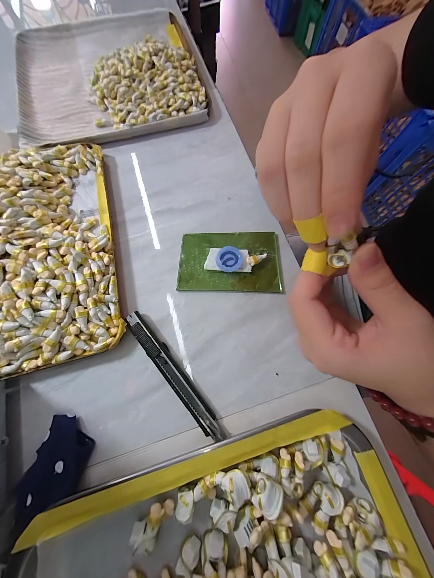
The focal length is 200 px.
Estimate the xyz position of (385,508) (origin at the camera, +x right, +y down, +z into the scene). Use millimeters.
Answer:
(119, 154, 142)

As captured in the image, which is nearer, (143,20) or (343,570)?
(343,570)

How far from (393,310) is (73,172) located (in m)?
0.327

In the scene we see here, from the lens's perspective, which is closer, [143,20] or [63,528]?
[63,528]

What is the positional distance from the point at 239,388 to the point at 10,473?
7.41 inches

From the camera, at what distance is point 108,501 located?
5.46 inches

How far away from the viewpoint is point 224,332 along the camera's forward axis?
195 mm

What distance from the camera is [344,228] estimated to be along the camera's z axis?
0.097 meters

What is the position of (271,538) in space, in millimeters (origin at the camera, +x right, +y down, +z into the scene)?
(37, 171, 138)

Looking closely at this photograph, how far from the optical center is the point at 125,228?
22.4 cm

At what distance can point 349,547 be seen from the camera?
0.137 m

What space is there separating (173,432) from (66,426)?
8.9 cm

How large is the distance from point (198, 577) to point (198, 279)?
21.1 centimetres

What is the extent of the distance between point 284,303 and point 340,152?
14.1cm

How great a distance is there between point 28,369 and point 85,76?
397mm

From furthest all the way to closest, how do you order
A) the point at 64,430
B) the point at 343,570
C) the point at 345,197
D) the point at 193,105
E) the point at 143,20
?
the point at 143,20 > the point at 193,105 > the point at 64,430 > the point at 343,570 > the point at 345,197

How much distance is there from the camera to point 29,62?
282 millimetres

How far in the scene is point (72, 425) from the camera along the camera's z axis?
16.8cm

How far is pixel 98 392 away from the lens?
17.7cm

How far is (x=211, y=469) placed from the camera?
0.149 metres

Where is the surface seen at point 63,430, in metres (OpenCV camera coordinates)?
(-0.127, 0.117, 0.166)

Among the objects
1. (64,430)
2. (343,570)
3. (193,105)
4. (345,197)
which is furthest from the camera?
(193,105)

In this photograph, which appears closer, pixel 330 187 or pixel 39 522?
pixel 330 187
